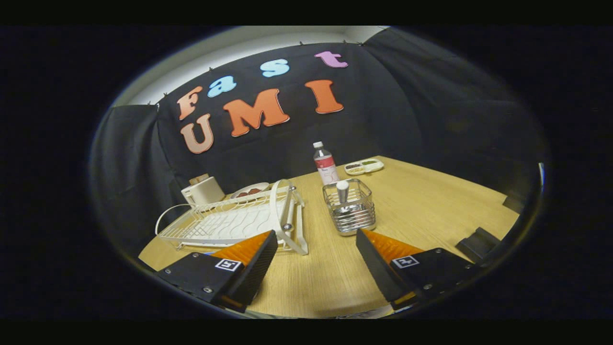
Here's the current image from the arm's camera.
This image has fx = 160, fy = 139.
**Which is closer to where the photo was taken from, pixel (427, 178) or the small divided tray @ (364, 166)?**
pixel (427, 178)

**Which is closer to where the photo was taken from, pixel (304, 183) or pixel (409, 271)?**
pixel (409, 271)

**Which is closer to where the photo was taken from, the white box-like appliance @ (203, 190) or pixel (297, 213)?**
pixel (297, 213)

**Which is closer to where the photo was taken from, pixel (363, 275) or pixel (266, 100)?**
pixel (363, 275)

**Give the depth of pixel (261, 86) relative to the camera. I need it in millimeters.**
685 mm

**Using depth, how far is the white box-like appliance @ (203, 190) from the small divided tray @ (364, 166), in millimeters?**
719 mm

